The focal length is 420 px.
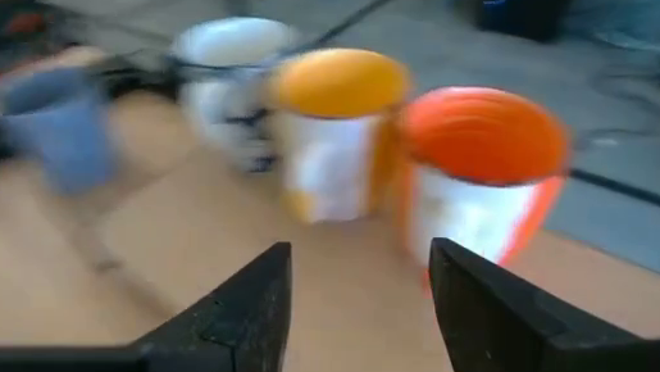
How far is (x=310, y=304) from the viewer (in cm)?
26.5

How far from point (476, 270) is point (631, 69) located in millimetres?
2568

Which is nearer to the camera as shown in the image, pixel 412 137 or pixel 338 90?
pixel 412 137

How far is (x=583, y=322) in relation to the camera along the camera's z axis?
0.064 meters

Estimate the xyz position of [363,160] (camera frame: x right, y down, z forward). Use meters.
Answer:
(0.021, -0.015, 0.264)

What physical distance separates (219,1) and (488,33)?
1.661 metres

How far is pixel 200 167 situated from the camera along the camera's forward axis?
1.181 feet

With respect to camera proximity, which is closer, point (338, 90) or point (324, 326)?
point (324, 326)

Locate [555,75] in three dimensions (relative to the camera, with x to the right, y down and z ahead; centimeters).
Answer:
(110.9, -54.4, 208.2)

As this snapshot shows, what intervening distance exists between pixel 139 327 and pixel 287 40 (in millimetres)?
235

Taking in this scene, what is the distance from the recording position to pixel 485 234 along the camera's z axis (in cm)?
22.3

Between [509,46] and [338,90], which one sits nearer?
[338,90]

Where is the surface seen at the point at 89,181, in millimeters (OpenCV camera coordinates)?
(-238, -4, 405)

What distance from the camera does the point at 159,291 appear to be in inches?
10.82

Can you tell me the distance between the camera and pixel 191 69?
285 millimetres

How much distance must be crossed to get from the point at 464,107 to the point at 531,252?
0.115 metres

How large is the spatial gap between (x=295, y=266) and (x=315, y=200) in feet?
0.161

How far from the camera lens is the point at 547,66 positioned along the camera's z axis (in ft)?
7.072

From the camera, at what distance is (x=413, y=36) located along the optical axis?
240.5cm

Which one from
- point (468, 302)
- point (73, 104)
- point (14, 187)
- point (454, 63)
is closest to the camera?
point (468, 302)

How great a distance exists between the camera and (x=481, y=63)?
2.169m

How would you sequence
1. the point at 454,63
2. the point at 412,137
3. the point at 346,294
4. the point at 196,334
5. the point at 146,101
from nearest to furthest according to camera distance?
the point at 196,334 < the point at 412,137 < the point at 346,294 < the point at 146,101 < the point at 454,63

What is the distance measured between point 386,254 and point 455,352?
20.1 cm
